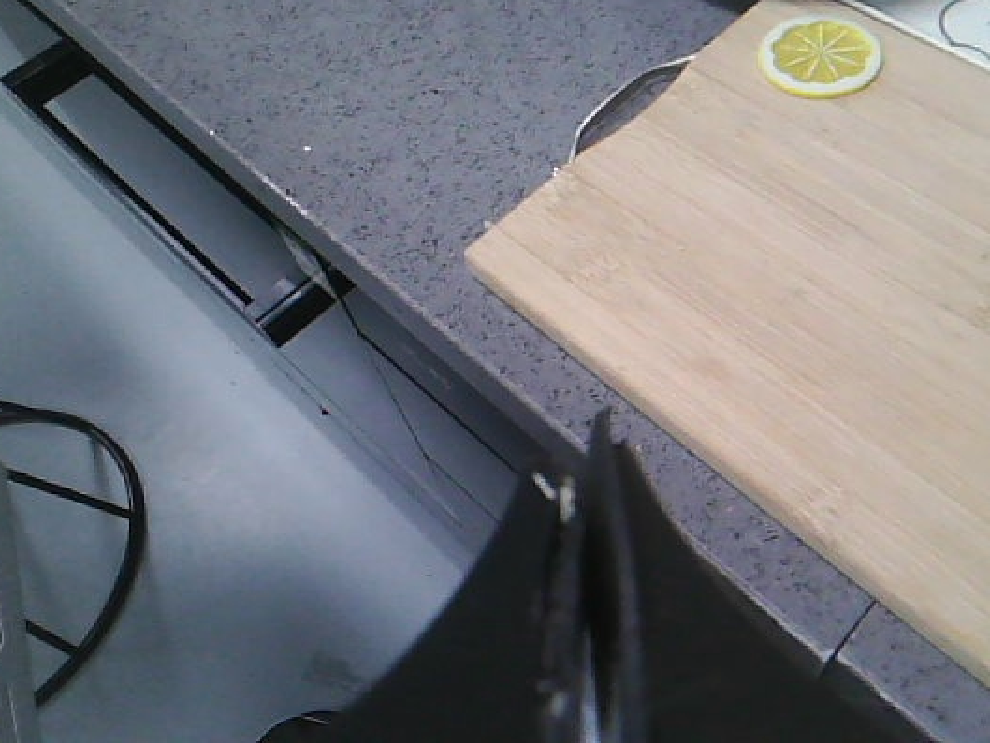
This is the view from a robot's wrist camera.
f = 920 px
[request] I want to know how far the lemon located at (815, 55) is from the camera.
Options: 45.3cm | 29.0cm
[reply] 45.3cm
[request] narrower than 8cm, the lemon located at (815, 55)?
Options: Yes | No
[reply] Yes
